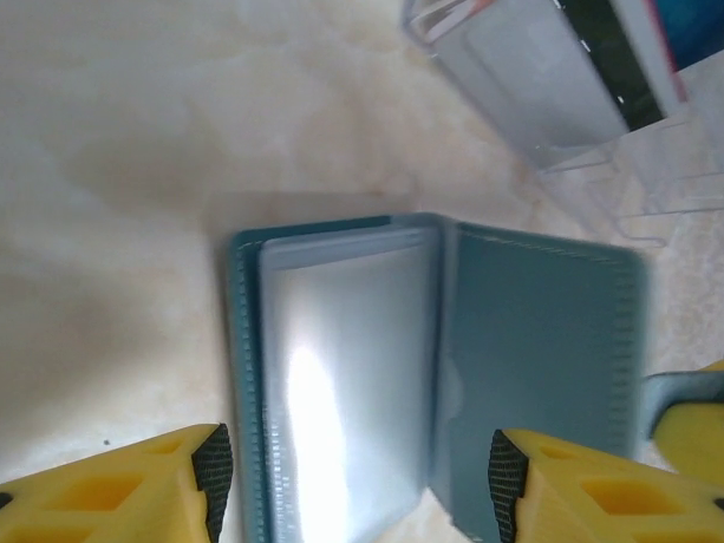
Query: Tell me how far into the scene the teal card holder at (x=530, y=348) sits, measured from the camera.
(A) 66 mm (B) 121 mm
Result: (B)
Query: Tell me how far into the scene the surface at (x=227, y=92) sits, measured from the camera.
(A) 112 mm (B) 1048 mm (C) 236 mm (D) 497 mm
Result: (A)
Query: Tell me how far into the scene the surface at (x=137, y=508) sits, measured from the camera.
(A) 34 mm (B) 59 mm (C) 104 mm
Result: (B)
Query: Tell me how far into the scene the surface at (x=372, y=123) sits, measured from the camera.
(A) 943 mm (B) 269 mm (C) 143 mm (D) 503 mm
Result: (C)
